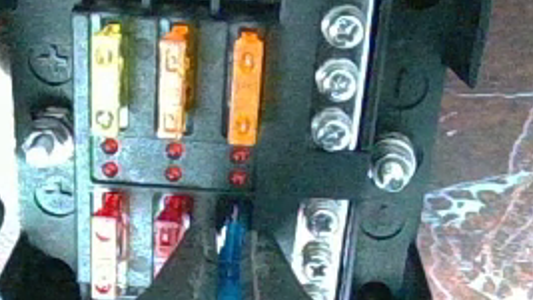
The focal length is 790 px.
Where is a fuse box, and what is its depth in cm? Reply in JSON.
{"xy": [236, 85], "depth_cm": 13.7}
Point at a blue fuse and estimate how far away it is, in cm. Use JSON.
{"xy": [236, 225], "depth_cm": 15.0}
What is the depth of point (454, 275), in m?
0.189
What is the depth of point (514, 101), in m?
0.171
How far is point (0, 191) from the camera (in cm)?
18.3
